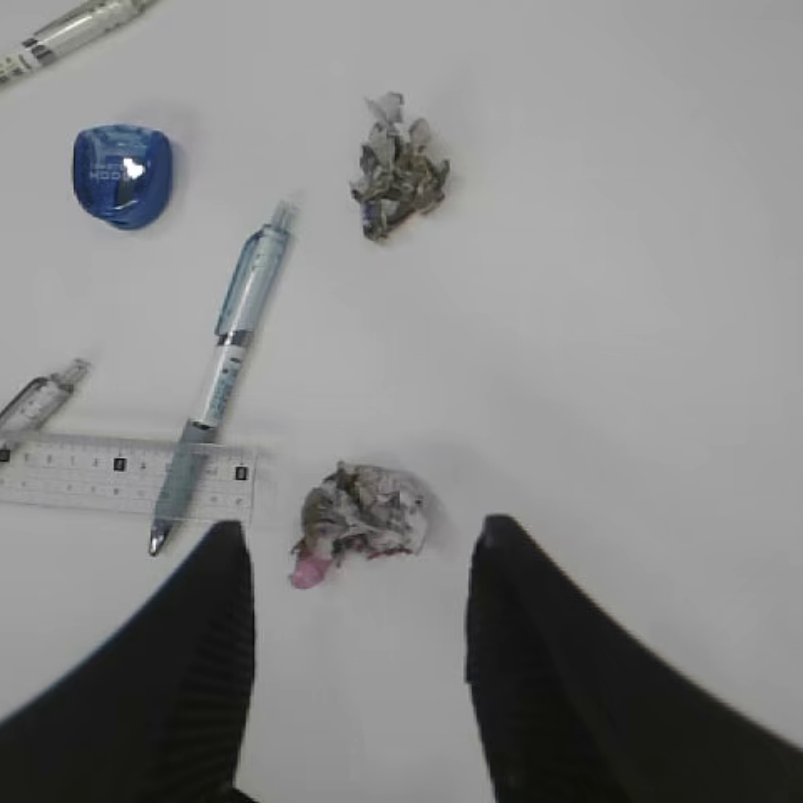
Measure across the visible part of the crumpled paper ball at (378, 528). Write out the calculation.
True span: about 4.8 cm
Edge pixels: (299, 524), (428, 531)
Apparent span = sqrt((428 - 299)^2 + (531 - 524)^2) = 129 px
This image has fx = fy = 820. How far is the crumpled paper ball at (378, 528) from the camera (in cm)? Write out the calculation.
Depth = focal length * true span / apparent span = 820 * 4.8 / 129 = 30.5 cm
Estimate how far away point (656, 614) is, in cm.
29.5
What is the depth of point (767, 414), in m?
0.293
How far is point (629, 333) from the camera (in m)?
0.304
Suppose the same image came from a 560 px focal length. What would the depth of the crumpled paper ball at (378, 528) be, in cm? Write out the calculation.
Depth = focal length * true span / apparent span = 560 * 4.8 / 129 = 20.8 cm
